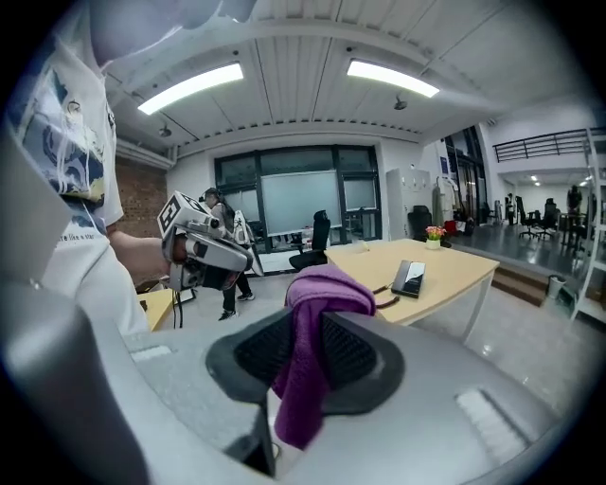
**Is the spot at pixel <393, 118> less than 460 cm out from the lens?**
yep

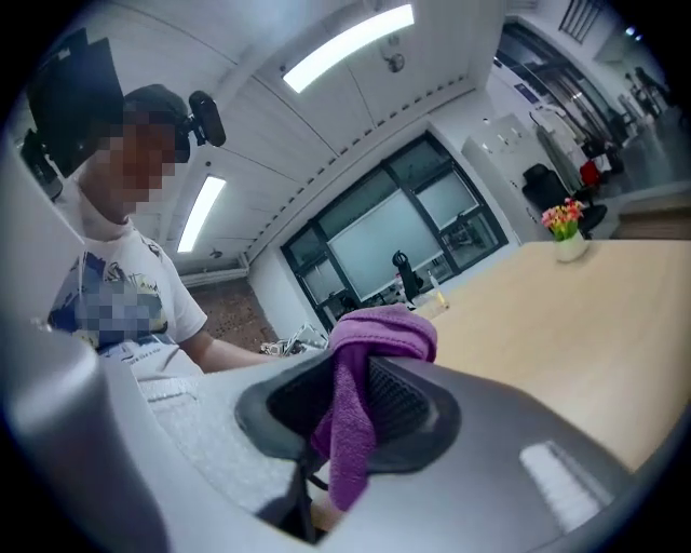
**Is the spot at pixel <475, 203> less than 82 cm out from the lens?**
nope

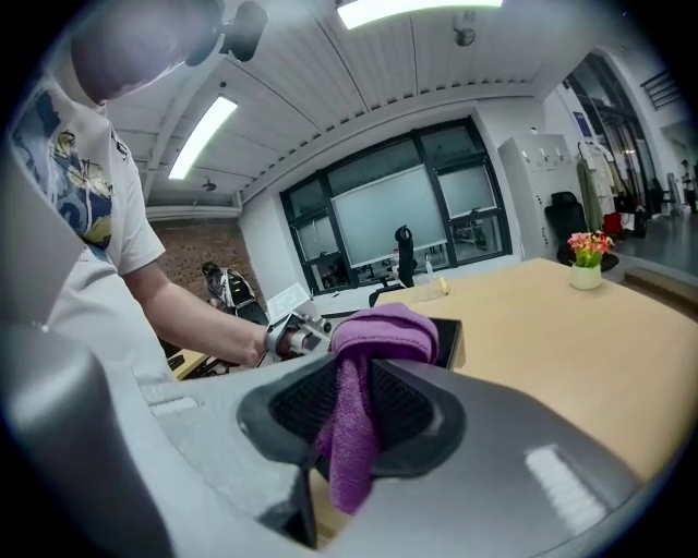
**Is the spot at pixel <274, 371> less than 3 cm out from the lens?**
nope

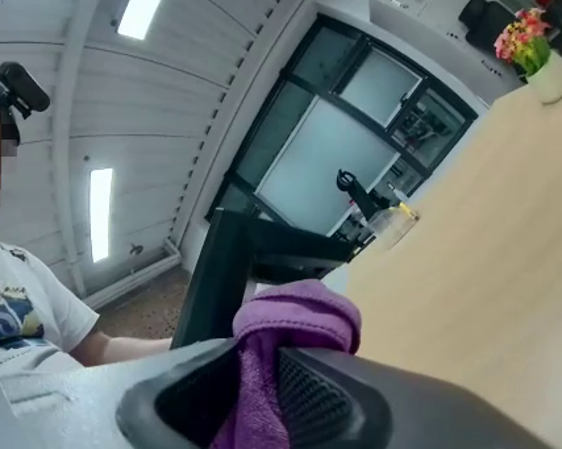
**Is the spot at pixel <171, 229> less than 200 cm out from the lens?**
nope

